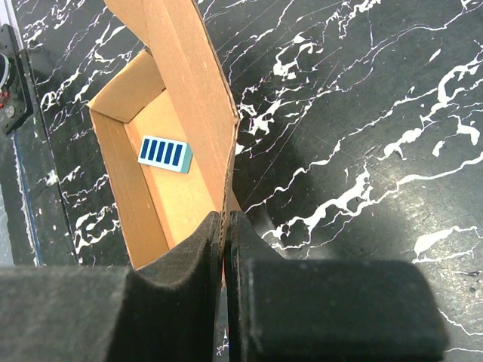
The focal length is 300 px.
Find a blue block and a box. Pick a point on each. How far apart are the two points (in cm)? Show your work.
Blue block: at (164, 154), depth ≈ 29.3 cm
Box: at (149, 97), depth ≈ 31.8 cm
Gap across the image ≈ 6.8 cm
Depth gap = 31.8 - 29.3 = 2.5 cm
Total distance = √(gap across the image² + depth gap²) = √(6.8² + 2.5²) = 7.2 cm
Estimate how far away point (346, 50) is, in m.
0.243
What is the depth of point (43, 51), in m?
0.450
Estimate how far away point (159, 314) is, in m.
0.050
